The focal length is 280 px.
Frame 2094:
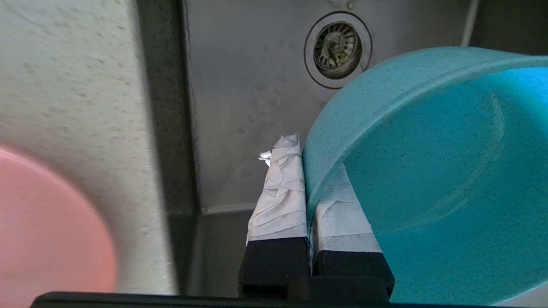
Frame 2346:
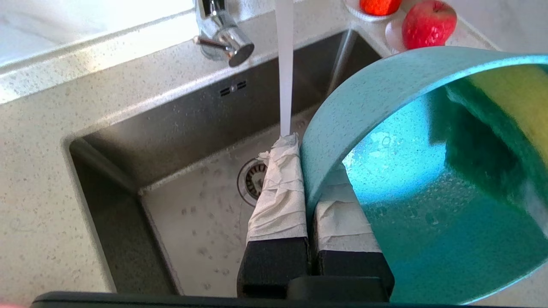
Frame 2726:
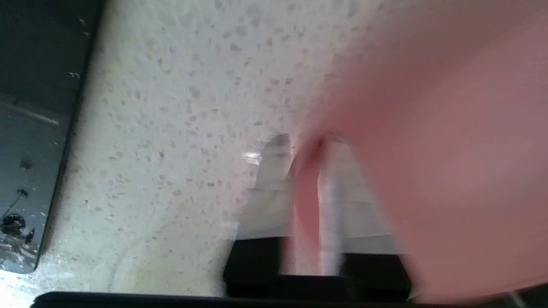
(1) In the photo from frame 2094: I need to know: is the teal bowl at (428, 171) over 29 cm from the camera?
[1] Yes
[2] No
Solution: [2]
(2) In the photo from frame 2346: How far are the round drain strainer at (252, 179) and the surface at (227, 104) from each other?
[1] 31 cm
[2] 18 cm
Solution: [2]
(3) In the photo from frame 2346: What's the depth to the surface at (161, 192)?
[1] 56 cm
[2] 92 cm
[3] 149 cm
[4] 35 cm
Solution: [1]
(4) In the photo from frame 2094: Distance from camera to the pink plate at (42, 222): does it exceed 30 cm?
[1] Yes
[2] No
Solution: [2]
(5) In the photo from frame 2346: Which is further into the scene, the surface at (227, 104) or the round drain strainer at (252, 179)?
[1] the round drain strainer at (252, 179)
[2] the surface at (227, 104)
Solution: [1]
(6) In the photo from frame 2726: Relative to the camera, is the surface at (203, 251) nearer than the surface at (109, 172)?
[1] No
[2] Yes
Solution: [1]
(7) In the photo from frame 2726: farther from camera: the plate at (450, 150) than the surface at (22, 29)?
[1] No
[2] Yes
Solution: [2]
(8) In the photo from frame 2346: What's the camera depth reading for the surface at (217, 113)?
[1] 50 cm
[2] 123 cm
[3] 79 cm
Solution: [1]
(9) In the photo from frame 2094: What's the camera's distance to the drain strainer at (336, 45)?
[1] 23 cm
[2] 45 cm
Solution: [2]
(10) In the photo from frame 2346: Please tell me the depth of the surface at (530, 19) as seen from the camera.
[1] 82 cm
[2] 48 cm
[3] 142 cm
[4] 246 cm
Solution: [2]
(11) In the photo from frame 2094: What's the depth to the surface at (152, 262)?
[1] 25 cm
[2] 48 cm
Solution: [1]
